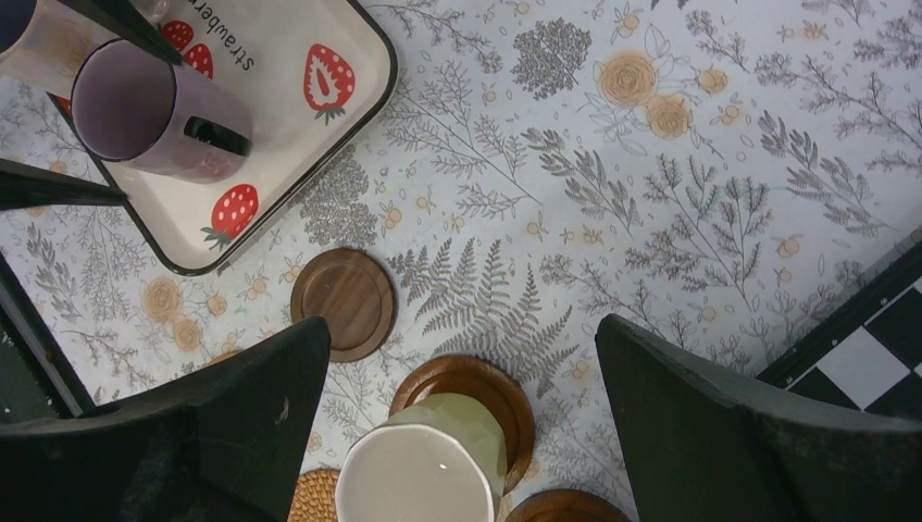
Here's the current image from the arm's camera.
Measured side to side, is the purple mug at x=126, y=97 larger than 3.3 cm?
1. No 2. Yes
2

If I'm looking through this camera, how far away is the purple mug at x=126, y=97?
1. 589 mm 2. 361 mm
2

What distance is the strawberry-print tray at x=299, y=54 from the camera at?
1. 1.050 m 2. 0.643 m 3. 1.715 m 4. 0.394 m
4

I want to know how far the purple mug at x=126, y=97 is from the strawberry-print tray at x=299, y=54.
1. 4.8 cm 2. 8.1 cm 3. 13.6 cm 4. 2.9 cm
3

